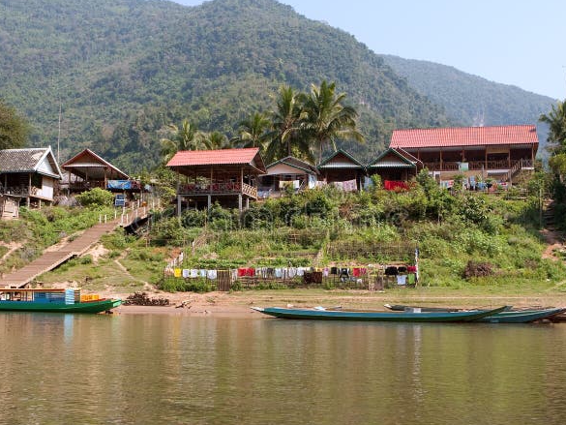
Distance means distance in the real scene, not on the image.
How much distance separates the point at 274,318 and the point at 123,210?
26.4m

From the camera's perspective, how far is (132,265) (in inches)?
1791

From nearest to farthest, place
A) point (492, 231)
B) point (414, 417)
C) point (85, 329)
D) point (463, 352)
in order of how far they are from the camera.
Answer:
point (414, 417) < point (463, 352) < point (85, 329) < point (492, 231)

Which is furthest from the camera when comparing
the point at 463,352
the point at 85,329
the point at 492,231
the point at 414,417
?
the point at 492,231

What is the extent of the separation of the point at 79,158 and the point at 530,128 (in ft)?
137

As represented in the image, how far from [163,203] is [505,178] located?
2982 cm

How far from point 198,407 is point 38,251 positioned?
35247 millimetres

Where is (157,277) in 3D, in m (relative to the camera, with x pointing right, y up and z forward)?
(-7.50, -3.86, 42.71)

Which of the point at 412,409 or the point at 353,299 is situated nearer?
the point at 412,409

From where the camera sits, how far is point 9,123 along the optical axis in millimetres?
63169

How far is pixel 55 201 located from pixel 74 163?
470 centimetres

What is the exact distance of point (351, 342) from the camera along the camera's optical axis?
2612cm

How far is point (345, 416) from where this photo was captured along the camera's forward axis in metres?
14.7

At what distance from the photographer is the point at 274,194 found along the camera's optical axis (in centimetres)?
6077

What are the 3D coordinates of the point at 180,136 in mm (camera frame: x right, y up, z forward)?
(-10174, 7485, 70972)

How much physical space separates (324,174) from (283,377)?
44917 mm

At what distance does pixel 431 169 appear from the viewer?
213 ft

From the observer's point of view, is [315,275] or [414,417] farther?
[315,275]

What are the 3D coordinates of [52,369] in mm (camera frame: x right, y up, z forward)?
(-6337, -4313, 19704)

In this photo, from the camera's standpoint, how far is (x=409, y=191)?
55623 millimetres

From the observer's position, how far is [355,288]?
39.7m

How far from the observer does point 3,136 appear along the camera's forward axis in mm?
62457

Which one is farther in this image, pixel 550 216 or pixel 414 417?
pixel 550 216
